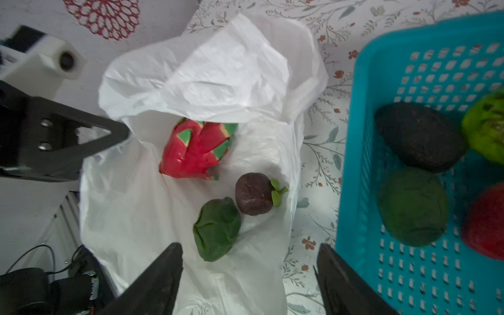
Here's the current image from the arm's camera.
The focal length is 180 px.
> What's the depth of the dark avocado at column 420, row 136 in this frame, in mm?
185 millimetres
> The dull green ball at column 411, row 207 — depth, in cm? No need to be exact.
17 centimetres
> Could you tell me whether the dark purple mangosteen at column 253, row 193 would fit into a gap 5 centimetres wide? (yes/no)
No
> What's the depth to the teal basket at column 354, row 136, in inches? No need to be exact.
6 inches
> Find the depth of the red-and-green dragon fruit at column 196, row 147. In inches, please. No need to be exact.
11 inches
